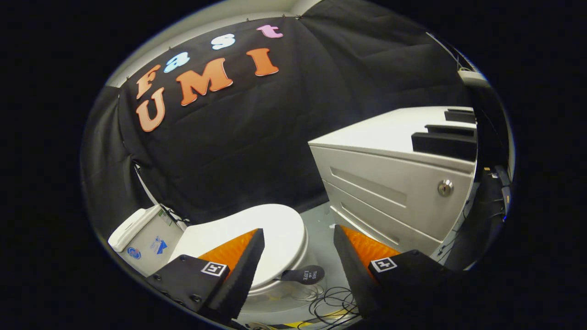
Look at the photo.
how far is the spot at x=320, y=84 from the white drawer cabinet at x=394, y=184 in real life
[1] 22 in
[2] 38 in
[3] 68 in
2
What's the distance between the spot at x=395, y=257 and the spot at x=404, y=247?
[1] 16 in
[2] 26 in
[3] 10 in
3
What is the direct line distance between the spot at x=395, y=100 and the spot at x=237, y=145?
[1] 47 in
[2] 74 in
1
